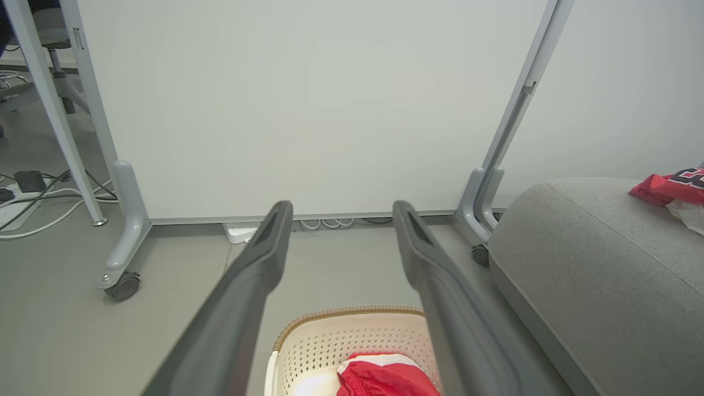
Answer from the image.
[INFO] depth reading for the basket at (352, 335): 470 millimeters
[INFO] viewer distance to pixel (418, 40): 589 millimeters
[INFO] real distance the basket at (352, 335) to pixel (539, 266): 396 millimeters
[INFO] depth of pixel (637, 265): 383 millimeters
